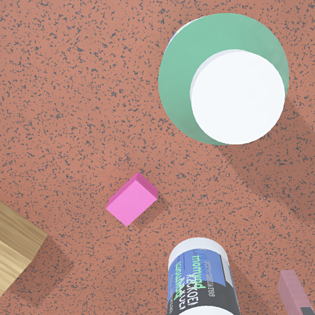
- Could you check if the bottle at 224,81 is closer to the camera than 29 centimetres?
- yes
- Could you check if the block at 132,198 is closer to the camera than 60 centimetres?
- yes
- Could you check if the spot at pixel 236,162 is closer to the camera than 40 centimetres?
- yes
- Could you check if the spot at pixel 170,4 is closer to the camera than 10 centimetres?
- no
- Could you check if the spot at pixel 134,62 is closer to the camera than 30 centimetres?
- yes
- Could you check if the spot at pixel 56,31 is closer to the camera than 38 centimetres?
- yes
